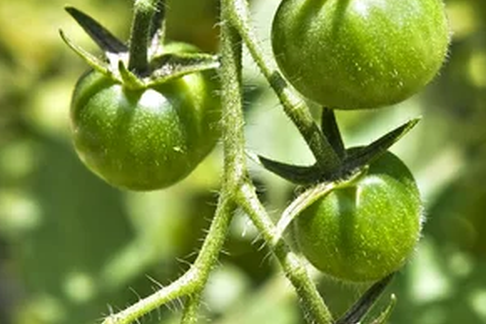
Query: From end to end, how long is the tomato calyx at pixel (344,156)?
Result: 22 mm
